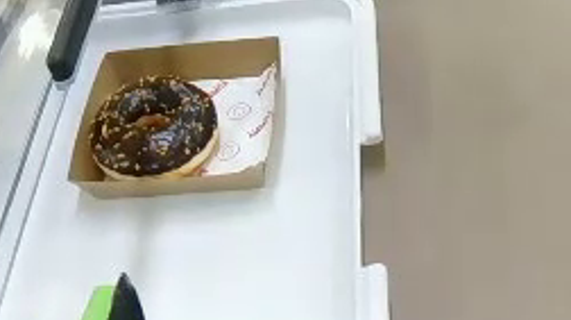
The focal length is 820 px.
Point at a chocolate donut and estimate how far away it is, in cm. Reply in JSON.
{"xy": [152, 130], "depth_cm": 56.9}
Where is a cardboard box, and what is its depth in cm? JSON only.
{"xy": [234, 60], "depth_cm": 62.8}
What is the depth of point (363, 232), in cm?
51.3
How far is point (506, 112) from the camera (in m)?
0.570
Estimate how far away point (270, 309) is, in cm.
47.2
